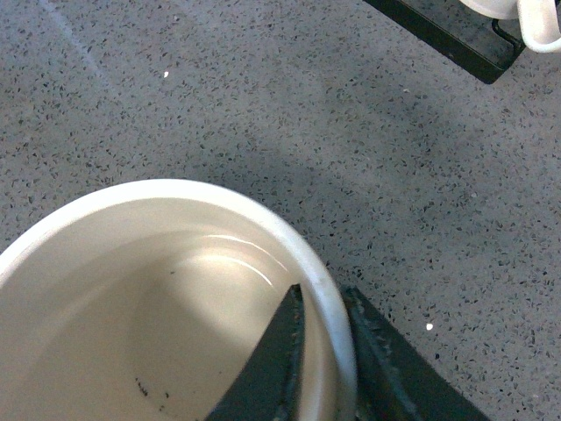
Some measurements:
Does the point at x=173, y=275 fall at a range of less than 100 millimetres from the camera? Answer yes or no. No.
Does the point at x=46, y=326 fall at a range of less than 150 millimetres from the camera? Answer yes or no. Yes.
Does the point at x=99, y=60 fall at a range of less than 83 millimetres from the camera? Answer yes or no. No.
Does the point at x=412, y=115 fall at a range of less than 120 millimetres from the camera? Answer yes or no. No.
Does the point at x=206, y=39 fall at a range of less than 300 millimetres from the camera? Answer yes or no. Yes.
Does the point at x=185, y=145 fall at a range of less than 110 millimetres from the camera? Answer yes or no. No.
